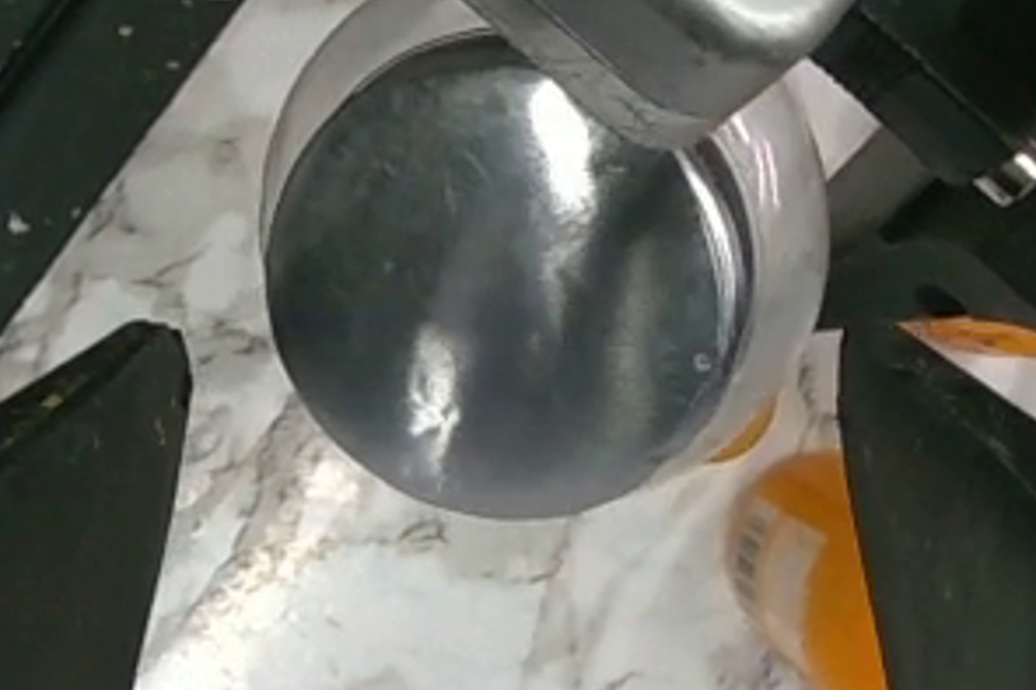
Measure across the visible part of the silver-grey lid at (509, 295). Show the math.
Physical size ≈ 5.3 cm
Edges: (284, 180), (718, 401)
Size in the image = √((718 - 284)² + (401 - 180)²) = 487 px
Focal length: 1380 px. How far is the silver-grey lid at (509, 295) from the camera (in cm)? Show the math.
Depth = focal length · physical size / size in the image = 1380 · 5.3 / 487 = 15.0 cm
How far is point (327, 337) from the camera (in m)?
0.149
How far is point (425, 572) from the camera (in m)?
0.380
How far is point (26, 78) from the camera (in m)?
0.364
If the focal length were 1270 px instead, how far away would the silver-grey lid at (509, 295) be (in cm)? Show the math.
Depth = focal length · physical size / size in the image = 1270 · 5.3 / 487 = 13.8 cm
